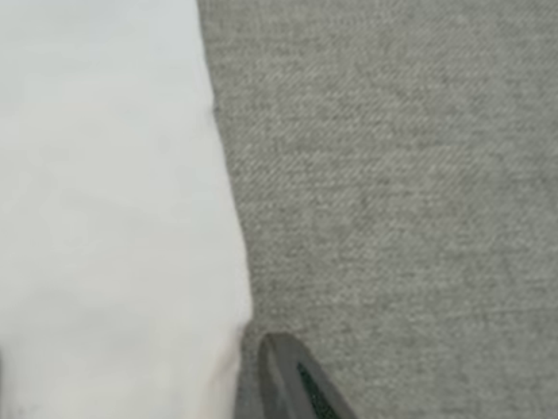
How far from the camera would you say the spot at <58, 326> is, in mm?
100 mm

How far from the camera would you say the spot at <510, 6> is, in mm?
151 mm

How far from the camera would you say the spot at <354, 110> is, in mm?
130 mm

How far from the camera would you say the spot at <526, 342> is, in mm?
105 mm

